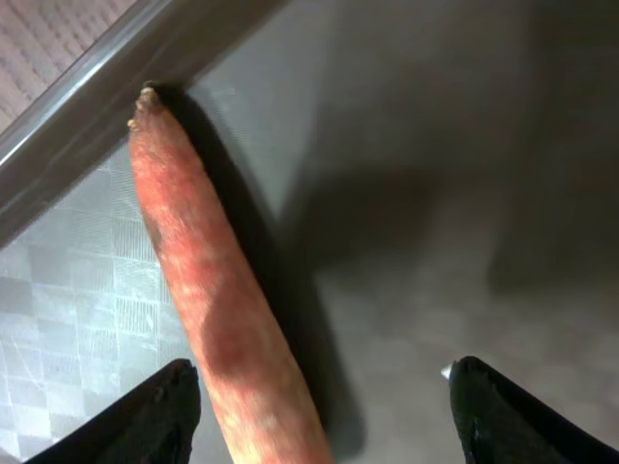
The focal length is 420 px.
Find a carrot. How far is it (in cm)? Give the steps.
Pixel: (261, 400)
Edges: (174, 299), (250, 270)
Apparent size = √((250 - 174)² + (299 - 270)²) = 81 px
Physical size ≈ 1.9 cm
Distance from the camera = focal length · physical size / apparent size = 420 · 1.9 / 81 = 9.9 cm
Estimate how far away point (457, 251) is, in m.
0.11
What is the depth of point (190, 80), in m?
0.10
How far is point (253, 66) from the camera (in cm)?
9.6
